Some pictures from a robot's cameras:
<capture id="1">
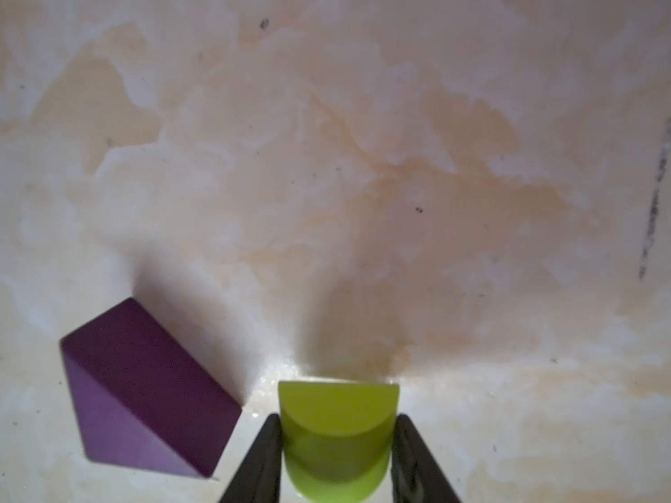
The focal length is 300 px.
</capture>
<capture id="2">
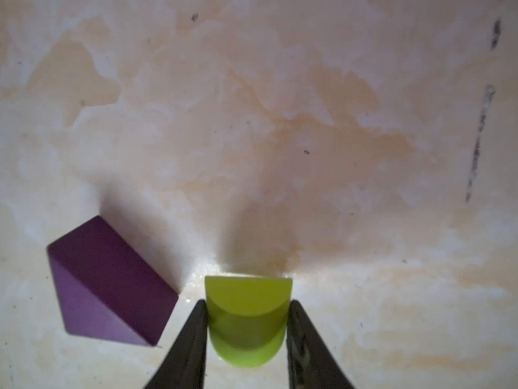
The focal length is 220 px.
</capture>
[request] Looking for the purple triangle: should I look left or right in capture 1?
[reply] Left
